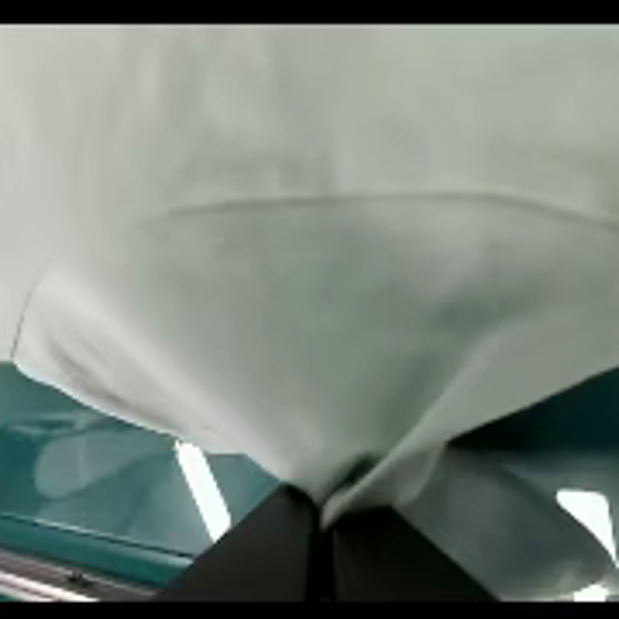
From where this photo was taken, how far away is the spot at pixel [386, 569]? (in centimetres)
approximately 11.3cm
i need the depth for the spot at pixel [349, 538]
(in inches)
approximately 5.0in
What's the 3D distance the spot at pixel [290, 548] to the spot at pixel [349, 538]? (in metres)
approximately 0.012m
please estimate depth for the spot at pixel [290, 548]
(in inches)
approximately 4.8in
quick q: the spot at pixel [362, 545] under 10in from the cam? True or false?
true
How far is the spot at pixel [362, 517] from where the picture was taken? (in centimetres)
approximately 13.2cm
